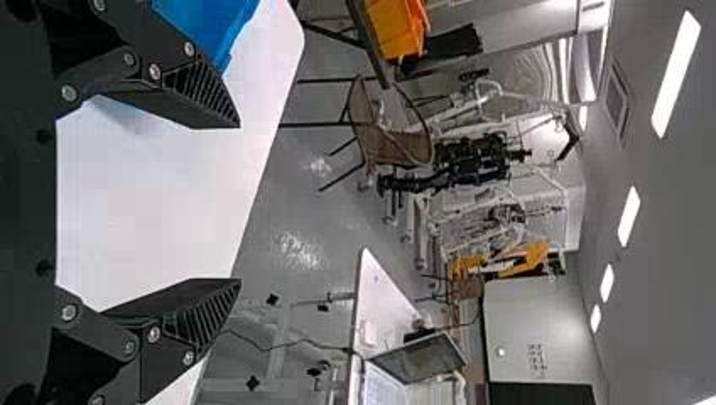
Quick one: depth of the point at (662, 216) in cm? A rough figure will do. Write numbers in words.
four hundred two centimetres
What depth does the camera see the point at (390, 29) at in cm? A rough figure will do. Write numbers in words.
one hundred forty centimetres
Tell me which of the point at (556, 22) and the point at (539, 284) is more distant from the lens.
the point at (539, 284)
